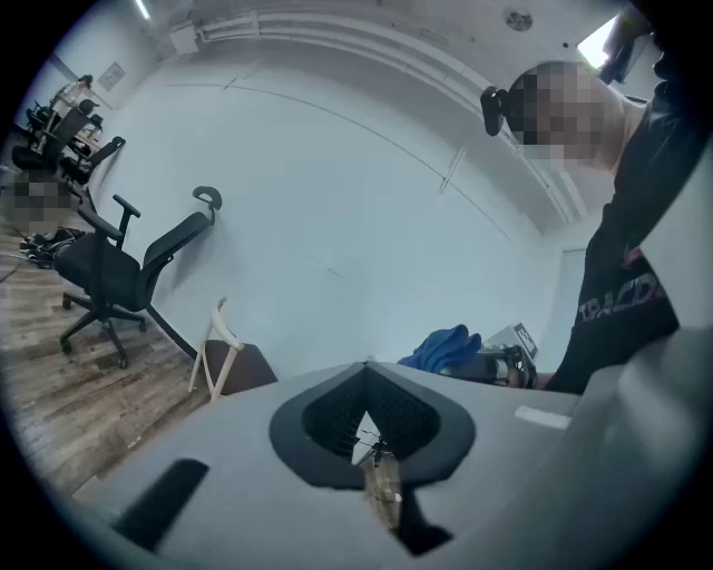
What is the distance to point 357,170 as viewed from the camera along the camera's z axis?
1.049 m

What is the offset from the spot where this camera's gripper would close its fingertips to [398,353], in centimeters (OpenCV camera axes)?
(25.4, 43.1, 99.1)

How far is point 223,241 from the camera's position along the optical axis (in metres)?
0.915

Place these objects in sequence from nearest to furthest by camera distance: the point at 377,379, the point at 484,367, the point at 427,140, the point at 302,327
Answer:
the point at 377,379 → the point at 484,367 → the point at 302,327 → the point at 427,140

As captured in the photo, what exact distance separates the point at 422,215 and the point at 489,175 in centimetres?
103.9

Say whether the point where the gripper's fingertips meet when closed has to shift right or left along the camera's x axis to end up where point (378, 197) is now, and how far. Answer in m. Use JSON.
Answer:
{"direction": "right", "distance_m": 0.113}

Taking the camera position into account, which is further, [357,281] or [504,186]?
[504,186]

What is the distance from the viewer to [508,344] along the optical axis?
174 millimetres

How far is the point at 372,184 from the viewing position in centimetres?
106.7

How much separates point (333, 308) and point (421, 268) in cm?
65.3

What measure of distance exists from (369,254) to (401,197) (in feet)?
1.599

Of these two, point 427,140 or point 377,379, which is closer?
point 377,379

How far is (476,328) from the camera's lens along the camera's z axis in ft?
4.021

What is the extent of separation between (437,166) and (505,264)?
3.532ft

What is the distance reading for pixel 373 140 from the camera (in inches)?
42.03

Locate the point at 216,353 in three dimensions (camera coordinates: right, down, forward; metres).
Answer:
(-0.723, 0.352, 0.658)

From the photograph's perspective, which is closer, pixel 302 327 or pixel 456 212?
pixel 302 327

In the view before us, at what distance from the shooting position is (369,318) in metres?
1.066

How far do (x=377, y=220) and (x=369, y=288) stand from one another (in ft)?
1.490

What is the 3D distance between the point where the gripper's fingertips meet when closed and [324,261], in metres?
0.959

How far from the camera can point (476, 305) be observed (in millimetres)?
1219

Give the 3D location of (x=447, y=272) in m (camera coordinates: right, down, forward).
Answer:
(0.642, -0.086, 1.162)

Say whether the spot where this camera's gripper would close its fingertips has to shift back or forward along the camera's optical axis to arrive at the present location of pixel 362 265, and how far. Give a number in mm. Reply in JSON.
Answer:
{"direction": "forward", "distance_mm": 949}

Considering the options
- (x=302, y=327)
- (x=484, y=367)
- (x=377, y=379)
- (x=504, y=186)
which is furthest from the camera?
(x=504, y=186)

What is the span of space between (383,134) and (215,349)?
1841 millimetres

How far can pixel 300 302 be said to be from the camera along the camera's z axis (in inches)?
39.27

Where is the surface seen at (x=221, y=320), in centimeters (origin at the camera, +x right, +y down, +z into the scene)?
(-53.2, 13.9, 52.7)
